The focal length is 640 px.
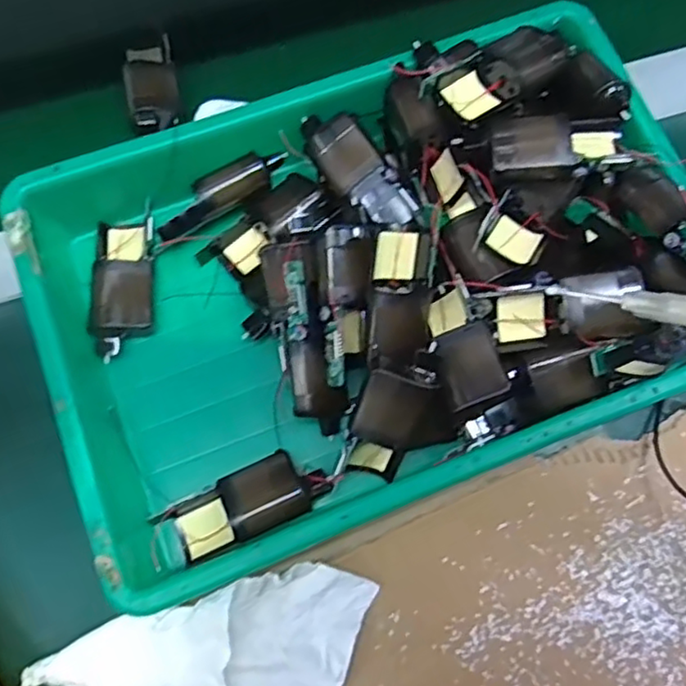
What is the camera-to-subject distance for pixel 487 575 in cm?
35.8

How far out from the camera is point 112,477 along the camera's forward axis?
0.338 m

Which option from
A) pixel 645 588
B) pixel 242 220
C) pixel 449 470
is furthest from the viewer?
pixel 242 220

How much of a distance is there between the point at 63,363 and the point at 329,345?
0.140 metres

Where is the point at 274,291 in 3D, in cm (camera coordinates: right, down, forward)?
(-3.8, -2.9, 36.0)

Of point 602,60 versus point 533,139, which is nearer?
point 533,139

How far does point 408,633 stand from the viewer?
13.75 inches

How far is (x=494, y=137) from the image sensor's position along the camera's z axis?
34.2 centimetres

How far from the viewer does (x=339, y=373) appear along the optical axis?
34.6 cm

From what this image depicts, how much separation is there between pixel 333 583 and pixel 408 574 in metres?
0.044

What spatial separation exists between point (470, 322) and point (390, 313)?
0.043 meters

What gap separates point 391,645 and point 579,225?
25.7cm

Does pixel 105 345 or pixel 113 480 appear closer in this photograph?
pixel 113 480

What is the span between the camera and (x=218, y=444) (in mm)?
408

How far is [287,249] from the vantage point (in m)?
0.352

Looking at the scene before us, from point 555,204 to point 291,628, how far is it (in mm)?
271

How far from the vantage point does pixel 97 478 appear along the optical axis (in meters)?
0.323

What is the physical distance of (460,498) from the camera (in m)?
0.369

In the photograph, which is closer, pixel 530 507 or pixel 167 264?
pixel 530 507

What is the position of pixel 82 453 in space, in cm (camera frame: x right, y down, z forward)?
(-13.0, 5.5, 32.3)

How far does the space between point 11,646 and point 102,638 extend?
6.5 centimetres

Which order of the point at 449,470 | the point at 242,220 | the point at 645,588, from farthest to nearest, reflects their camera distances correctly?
the point at 242,220 → the point at 645,588 → the point at 449,470

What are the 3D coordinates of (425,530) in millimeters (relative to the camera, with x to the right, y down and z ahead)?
(47, 106, 364)
